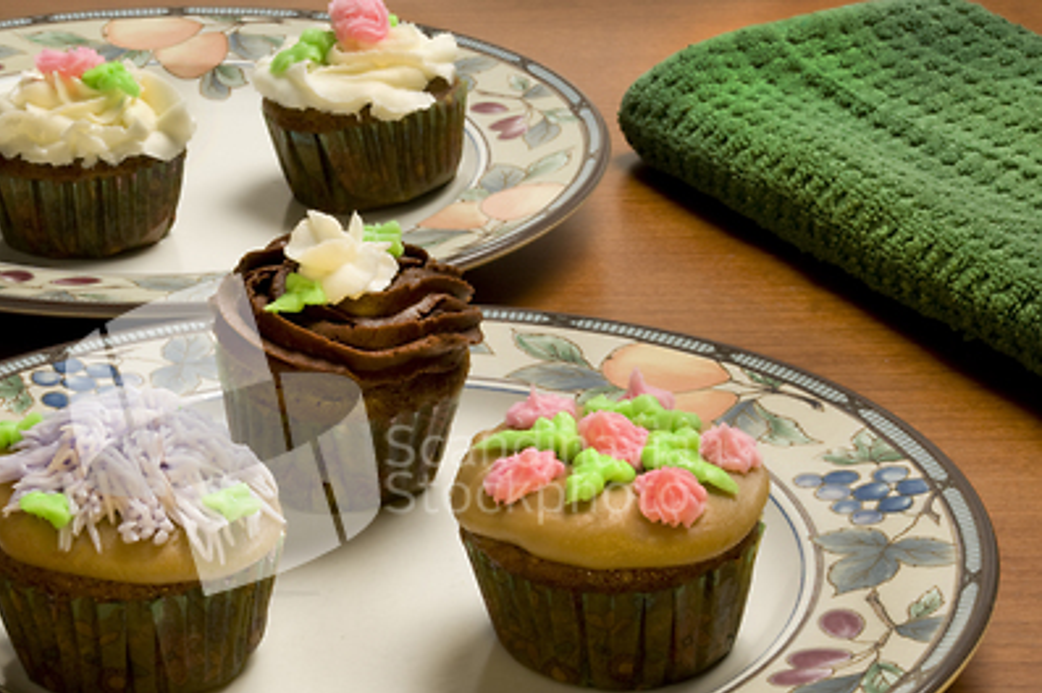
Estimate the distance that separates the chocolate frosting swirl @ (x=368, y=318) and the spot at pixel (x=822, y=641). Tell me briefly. 14.8 cm
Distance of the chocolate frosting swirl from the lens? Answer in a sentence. I'd say 60.2 cm.
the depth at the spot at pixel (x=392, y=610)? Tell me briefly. Looks like 57.5 cm.
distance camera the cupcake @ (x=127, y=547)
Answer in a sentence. It's roughly 51.6 cm from the lens.
